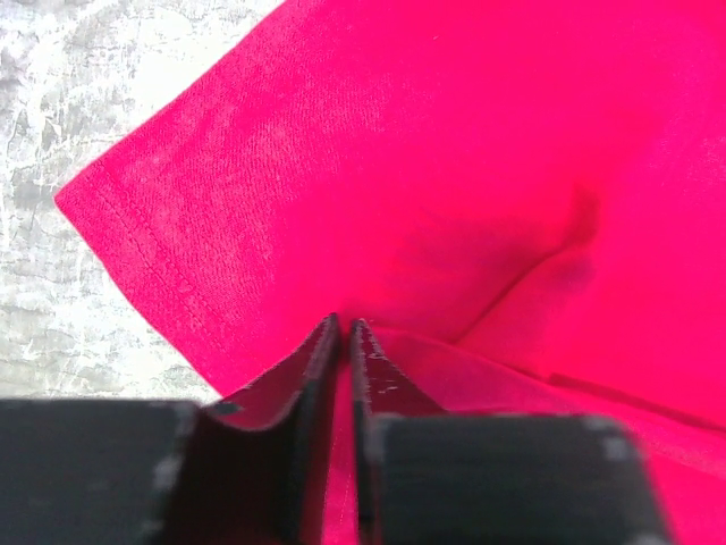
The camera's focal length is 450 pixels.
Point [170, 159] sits 5.8 in from the camera.
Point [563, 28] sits 5.3 in from the camera.
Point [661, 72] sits 5.2 in from the camera.
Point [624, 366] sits 5.8 in from the camera.
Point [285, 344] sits 6.1 in from the camera.
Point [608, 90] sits 5.3 in from the camera.
